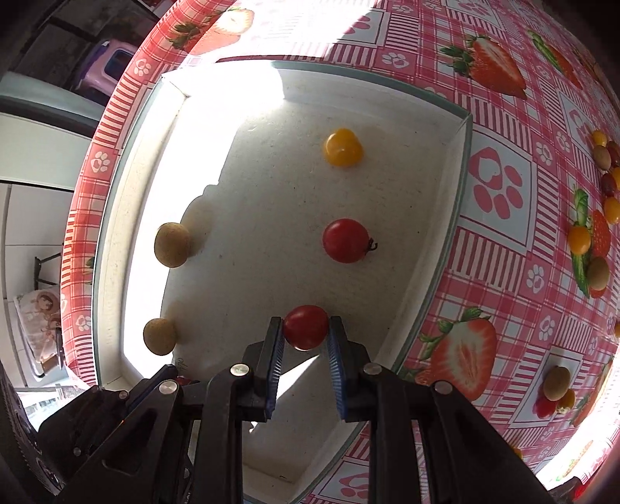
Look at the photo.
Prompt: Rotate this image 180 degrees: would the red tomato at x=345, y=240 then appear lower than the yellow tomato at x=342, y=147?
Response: no

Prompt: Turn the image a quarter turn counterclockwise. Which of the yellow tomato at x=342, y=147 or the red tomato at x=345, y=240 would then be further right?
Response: the red tomato

